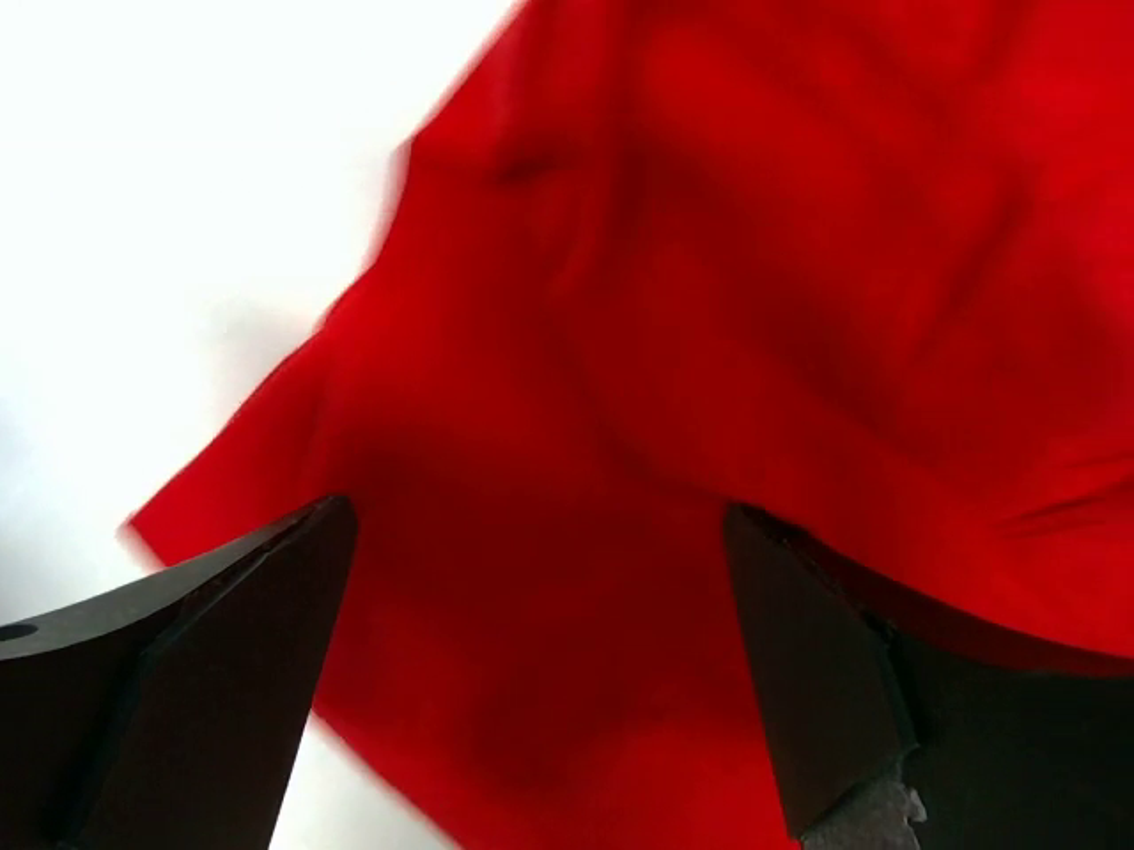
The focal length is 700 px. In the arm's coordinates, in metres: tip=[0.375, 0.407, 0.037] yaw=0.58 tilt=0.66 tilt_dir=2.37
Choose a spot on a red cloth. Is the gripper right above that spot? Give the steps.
Red cloth: at (789, 257)
Spot straight below the gripper: (548, 496)
Error right in the picture: about 0.049 m
Error up in the picture: about 0.054 m
Picture right, in the arm's axes = (cos(yaw), sin(yaw)) = (cos(0.58), sin(0.58)) = (0.836, 0.548)
Picture up, in the arm's axes = (-sin(yaw), cos(yaw)) = (-0.548, 0.836)
Move = error right * picture right + error up * picture up = 0.049 * (0.836, 0.548) + 0.054 * (-0.548, 0.836) = (0.011, 0.072) m
Goal = tip + move = (0.375, 0.407) + (0.011, 0.072) = (0.386, 0.479) m
Length of the move = sqrt(0.011^2 + 0.072^2) = 0.073 m
Lined up (within 0.02 m)? 0.073 >= 0.02, so no
